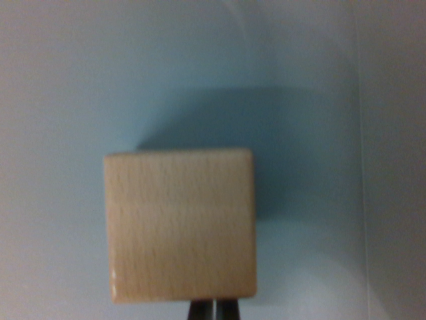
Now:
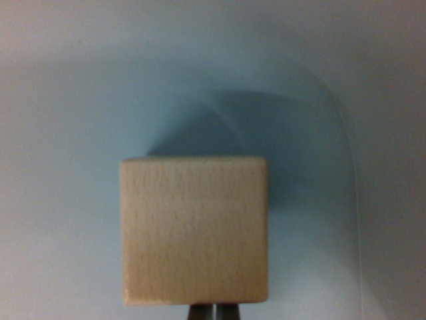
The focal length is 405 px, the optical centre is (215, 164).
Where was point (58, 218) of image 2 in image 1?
[48, 102]
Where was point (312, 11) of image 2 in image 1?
out of view
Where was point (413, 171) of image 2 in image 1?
[410, 52]
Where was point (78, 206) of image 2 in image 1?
[68, 90]
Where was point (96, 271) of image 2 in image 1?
[87, 157]
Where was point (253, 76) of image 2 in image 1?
out of view
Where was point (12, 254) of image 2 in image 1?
[2, 139]
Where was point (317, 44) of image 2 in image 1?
out of view
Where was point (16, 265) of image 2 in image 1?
[6, 151]
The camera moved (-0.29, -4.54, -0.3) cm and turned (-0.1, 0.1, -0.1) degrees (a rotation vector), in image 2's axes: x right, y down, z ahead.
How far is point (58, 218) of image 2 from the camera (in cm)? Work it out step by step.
In image 1: (48, 102)
Lens distortion: small
Corrected for the turn = (48, 102) rotated by (0.1, -0.1, 0.1) degrees = (47, 101)
Parallax in y = 101 - 218 = -117 px
Pixels from centre = 101 - 164 = -63 px
Depth = (focal length * move down - pixels from centre * move ahead) / parallax = (405 * (-4.54) - (-63) * (-0.3)) / (-117) = (-1838.7 - 18.9) / (-117) = -1857.6 / (-117) = 15.9 cm
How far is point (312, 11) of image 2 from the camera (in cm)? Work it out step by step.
In image 1: out of view, so can't triangulate
Depth: about 15.5 cm
